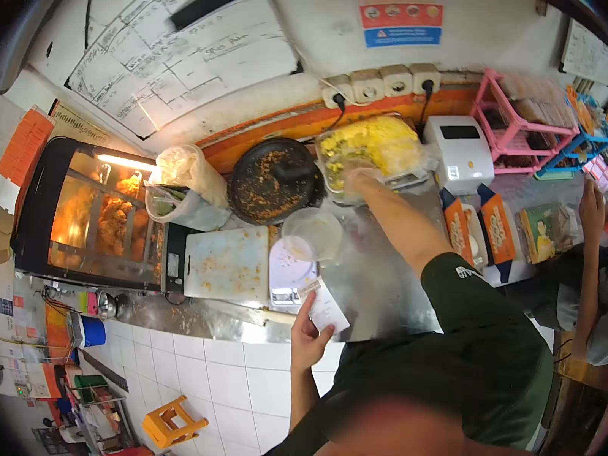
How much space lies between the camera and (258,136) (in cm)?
76.0

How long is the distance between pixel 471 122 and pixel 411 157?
0.254m

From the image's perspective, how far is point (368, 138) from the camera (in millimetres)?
634

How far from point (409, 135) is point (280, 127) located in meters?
0.405

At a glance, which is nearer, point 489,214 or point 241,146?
point 489,214

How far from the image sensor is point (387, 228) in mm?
396

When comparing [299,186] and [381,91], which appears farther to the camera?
[299,186]

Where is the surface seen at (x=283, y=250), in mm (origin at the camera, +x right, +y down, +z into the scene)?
(-57, 62, 647)

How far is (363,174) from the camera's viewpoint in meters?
0.472

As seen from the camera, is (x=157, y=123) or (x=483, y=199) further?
(x=157, y=123)

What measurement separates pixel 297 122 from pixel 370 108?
24.0 cm

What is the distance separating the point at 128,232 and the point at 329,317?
0.639 metres

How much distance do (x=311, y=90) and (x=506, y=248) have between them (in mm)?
687

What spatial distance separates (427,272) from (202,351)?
1.972 meters

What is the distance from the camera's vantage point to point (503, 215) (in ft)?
1.439

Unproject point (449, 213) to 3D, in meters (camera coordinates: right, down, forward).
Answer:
(0.386, -0.042, 0.535)

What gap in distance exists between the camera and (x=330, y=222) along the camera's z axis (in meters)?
0.663

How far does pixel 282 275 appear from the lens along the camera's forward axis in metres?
0.640

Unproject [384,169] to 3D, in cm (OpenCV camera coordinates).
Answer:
(22.4, -16.5, 61.4)

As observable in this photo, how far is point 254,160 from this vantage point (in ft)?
2.515

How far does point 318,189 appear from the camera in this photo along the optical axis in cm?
70.4
